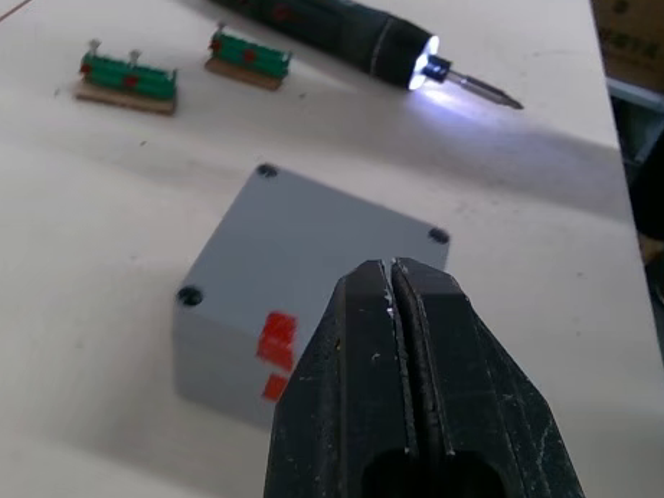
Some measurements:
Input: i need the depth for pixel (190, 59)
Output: The depth is 33.6 cm.
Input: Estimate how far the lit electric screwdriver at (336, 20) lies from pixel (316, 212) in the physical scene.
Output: About 19.7 cm, straight-line.
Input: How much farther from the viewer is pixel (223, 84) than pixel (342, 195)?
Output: Estimated 11.8 cm.
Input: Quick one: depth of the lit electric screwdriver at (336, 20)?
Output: The lit electric screwdriver at (336, 20) sits about 34.8 cm away.
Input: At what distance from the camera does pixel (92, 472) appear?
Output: Its depth is about 18.0 cm.
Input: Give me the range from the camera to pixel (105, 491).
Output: 17.7 cm or so.
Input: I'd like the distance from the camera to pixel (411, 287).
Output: Roughly 8.0 cm from the viewpoint.
